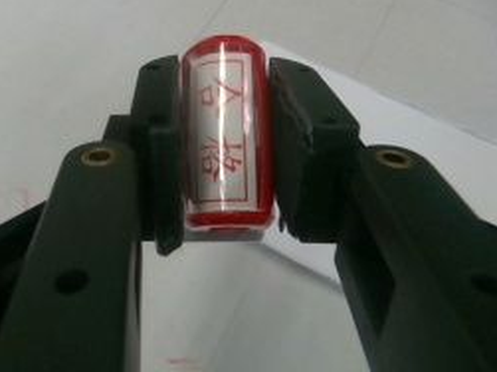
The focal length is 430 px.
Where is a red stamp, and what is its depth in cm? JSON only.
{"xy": [224, 139], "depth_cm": 10.3}
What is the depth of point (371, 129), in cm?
23.0
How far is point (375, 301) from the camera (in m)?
0.07
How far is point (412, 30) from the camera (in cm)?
26.5
